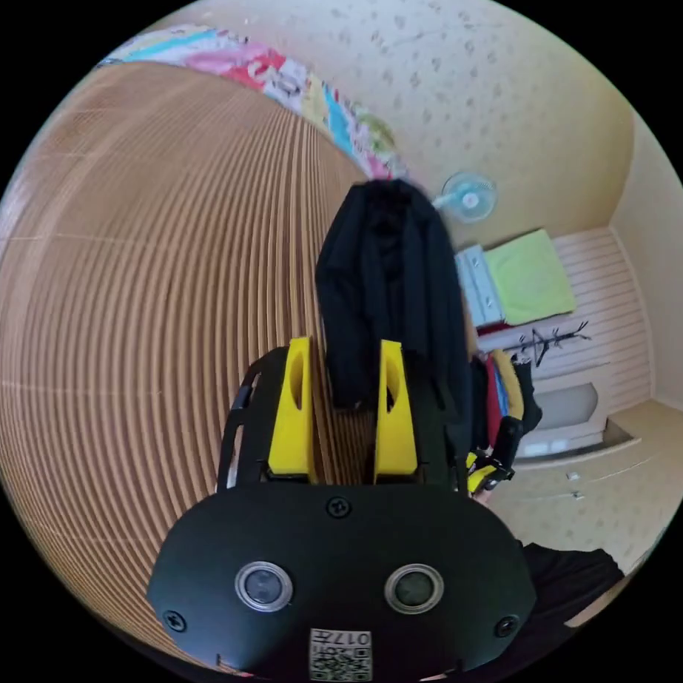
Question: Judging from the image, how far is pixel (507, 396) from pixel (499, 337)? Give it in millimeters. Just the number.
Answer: 1753

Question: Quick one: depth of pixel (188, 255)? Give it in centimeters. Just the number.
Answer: 11.5

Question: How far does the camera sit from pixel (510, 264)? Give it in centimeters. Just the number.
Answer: 159.6

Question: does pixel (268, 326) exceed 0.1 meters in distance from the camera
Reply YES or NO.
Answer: YES.

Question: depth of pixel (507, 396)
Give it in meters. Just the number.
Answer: 0.540

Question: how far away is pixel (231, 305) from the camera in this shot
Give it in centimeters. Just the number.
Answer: 13.4

